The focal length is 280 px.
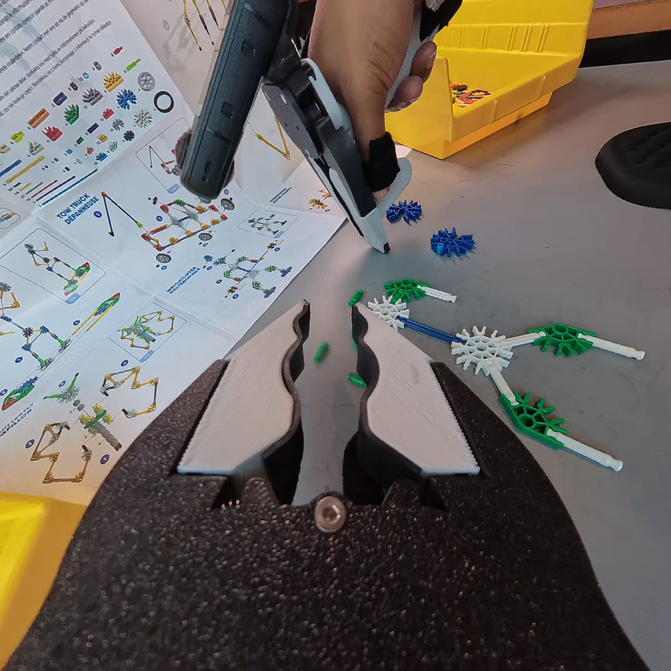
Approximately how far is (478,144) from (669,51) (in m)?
0.370

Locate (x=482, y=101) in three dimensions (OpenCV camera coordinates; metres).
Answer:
(0.168, -0.267, 0.321)

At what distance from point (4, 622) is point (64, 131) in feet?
1.117

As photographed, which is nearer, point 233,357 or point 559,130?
point 233,357

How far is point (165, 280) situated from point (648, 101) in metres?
0.626

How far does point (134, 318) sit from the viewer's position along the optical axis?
0.984 feet

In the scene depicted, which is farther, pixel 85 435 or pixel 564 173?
pixel 564 173

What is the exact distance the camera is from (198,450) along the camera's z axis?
0.220ft

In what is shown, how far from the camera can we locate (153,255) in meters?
0.347

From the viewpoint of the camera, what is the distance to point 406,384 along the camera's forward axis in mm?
87

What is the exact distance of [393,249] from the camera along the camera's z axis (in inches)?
11.23

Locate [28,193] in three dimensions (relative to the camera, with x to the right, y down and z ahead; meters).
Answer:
(-0.279, -0.129, 0.255)

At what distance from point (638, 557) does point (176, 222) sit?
47.5 cm

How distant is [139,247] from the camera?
1.115 ft

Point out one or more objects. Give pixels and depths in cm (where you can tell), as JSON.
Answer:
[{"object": "small green peg", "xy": [320, 351], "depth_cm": 22.2}, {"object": "grey table", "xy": [544, 217], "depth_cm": 26.7}, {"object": "flat toy build", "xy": [483, 348], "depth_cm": 19.8}, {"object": "big picture sheet", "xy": [109, 254], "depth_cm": 32.5}, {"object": "yellow bin", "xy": [490, 91]}]

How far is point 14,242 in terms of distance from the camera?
10.65 inches

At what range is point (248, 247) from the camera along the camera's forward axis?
340 mm

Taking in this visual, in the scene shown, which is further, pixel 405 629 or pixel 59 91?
pixel 59 91
